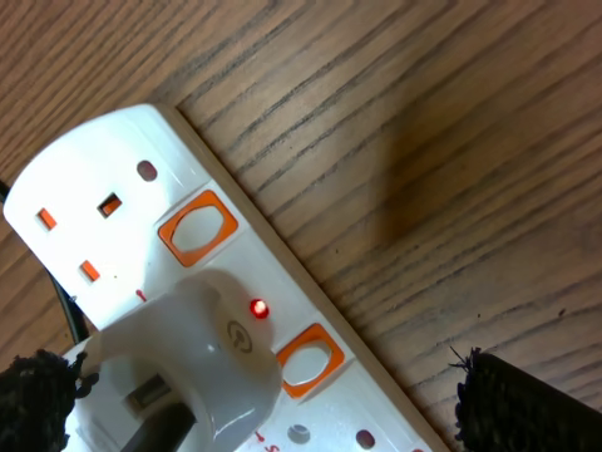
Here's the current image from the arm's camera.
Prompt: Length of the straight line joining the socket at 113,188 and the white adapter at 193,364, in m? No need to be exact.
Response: 0.06 meters

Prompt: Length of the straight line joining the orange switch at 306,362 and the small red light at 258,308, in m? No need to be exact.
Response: 0.02 meters

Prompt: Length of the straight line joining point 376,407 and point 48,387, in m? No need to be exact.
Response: 0.10 meters

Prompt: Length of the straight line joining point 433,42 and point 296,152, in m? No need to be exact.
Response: 0.05 meters

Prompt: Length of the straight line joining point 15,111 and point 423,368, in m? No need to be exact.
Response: 0.18 meters

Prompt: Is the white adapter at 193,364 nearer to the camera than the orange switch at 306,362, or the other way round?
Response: the white adapter

